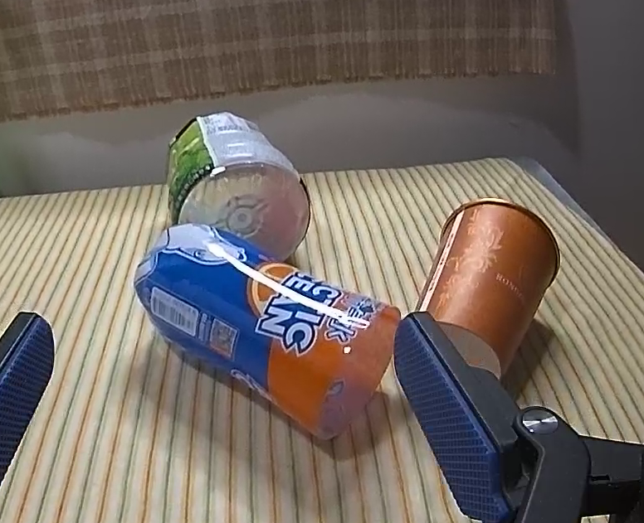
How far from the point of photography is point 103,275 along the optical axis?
0.32 meters

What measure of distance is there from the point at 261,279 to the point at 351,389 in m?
0.06

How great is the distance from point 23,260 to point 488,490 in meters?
0.35

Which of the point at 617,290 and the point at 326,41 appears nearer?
the point at 617,290

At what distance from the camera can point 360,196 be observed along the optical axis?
0.41 metres

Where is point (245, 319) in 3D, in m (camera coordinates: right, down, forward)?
(-0.032, 0.025, 0.215)

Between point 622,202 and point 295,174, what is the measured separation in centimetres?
52.9

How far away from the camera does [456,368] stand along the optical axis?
0.10m

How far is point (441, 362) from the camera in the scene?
4.04 inches

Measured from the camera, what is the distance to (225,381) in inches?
10.00

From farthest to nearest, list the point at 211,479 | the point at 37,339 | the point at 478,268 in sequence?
the point at 478,268 > the point at 211,479 > the point at 37,339

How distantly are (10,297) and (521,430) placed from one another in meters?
0.32

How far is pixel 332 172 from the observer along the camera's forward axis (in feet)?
1.45

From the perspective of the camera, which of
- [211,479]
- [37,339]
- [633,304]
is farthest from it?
[633,304]

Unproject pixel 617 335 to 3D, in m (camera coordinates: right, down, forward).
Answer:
(0.181, 0.051, 0.272)

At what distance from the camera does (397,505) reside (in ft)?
0.66

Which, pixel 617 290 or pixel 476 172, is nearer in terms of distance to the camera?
pixel 617 290

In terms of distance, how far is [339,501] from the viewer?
0.20 meters

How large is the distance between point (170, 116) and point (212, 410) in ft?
0.95

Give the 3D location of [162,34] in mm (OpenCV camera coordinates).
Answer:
(-130, -189, 381)

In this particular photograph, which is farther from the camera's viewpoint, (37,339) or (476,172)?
(476,172)

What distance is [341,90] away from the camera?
44.8 centimetres

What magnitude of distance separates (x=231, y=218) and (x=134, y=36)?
0.698 ft
